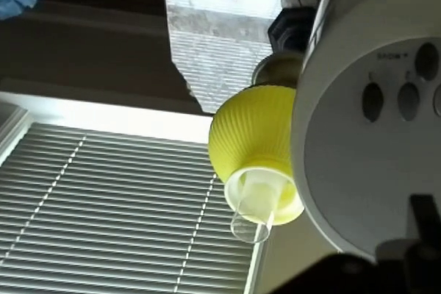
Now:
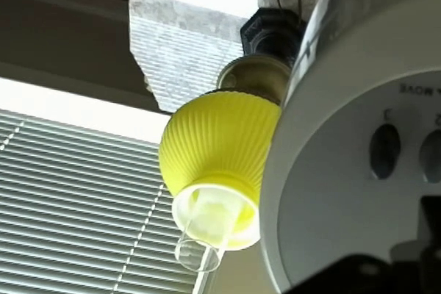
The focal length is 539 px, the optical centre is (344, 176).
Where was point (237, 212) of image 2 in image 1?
[280, 190]
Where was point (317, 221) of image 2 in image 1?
[332, 158]
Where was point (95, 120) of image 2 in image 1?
[147, 128]
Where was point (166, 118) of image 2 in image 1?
[211, 118]
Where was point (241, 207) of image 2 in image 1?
[283, 185]
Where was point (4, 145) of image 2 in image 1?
[72, 158]
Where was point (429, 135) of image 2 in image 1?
[402, 87]
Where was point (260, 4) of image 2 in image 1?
[283, 4]
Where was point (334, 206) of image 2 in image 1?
[342, 146]
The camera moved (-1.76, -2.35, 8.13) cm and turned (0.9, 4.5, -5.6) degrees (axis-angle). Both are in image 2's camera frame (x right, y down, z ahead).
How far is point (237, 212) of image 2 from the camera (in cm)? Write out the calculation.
In image 1: (280, 190)
Lens distortion: small
Corrected for the turn = (280, 190) rotated by (-0.9, -4.5, 5.6) degrees = (235, 190)
Shift in y = 190 - 212 = -22 px
Pixels from centre = 190 - 176 = 14 px
Depth = (focal length · move down - pixels from centre · move ahead) / shift = (539 · (-2.35) - 14 · 8.13) / (-22) = (-1266.65 - 113.82) / (-22) = -1380.47 / (-22) = 62.7 cm
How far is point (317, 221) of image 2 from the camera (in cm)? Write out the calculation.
In image 1: (332, 158)
Lens distortion: small
Corrected for the turn = (332, 158) rotated by (-0.9, -4.5, 5.6) degrees = (291, 163)
Shift in y = 163 - 221 = -58 px
Pixels from centre = 163 - 176 = -13 px
Depth = (focal length · move down - pixels from centre · move ahead) / shift = (539 · (-2.35) - (-13) · 8.13) / (-58) = (-1266.65 - (-105.69)) / (-58) = -1160.96 / (-58) = 20.0 cm
